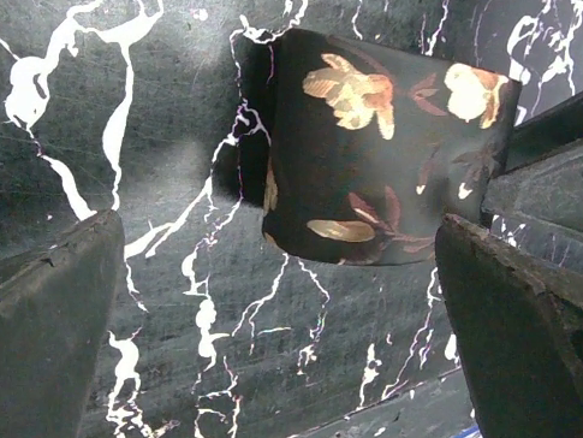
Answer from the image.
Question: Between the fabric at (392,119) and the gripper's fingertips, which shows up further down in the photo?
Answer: the gripper's fingertips

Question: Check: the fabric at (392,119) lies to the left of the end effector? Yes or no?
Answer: no

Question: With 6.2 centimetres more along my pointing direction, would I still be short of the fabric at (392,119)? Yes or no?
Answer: no

